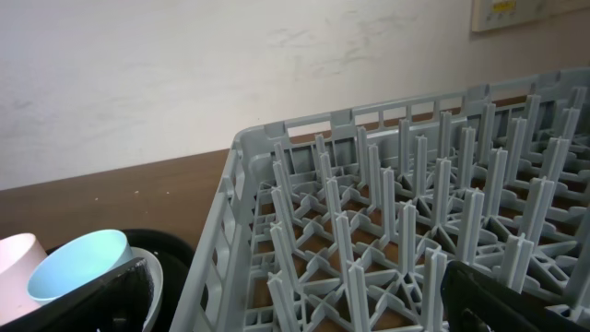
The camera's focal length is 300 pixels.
As seen in the photo, from the small pink cup at <23, 254> the gripper is off to the right.
to line up with the gripper, the blue cup at <93, 254> should go in the frame to the right.
